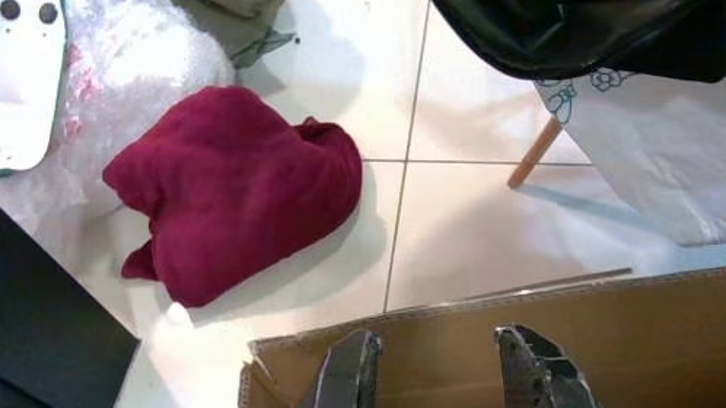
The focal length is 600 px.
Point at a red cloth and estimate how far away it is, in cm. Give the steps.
Location: (236, 187)
Edge pixels: (179, 104), (269, 263)
Span in the image = √((269 - 179)² + (263 - 104)²) = 183 px
Real span ≈ 24.1 cm
Depth = focal length · real span / span in the image = 600 · 24.1 / 183 = 79.0 cm
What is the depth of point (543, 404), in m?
0.084
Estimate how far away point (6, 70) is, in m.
0.784
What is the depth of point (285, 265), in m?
0.875
